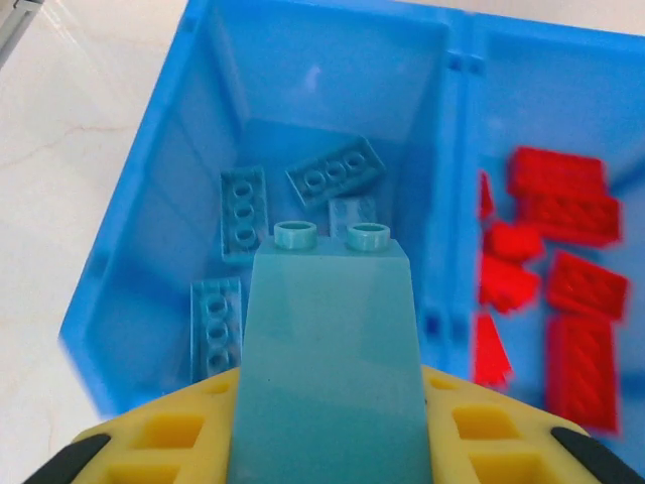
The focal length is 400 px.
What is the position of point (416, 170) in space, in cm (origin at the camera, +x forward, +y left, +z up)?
(22.7, -5.4, 4.0)

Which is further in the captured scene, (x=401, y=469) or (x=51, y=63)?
(x=51, y=63)

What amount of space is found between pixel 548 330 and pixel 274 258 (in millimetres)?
245

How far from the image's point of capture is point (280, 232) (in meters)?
0.086

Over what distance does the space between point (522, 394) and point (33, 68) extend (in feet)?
1.493

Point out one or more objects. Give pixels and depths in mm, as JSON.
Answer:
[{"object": "pale brick", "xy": [328, 333], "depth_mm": 73}, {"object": "divider", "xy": [456, 151], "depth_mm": 185}]

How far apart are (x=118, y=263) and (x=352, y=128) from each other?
7.67 inches

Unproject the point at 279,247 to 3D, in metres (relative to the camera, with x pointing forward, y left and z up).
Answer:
(0.087, 0.009, -0.001)

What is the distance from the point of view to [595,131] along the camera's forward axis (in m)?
0.259

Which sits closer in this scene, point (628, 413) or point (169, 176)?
point (169, 176)

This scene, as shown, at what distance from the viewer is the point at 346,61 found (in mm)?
243

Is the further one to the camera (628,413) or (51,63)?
(51,63)

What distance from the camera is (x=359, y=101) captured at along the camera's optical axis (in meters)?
0.272

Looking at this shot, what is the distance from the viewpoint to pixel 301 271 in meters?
0.080

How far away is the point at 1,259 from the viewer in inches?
11.00

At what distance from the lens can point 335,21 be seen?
22.0cm

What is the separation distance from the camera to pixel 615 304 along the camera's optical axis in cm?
24.9

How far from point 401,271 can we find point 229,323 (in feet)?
0.605
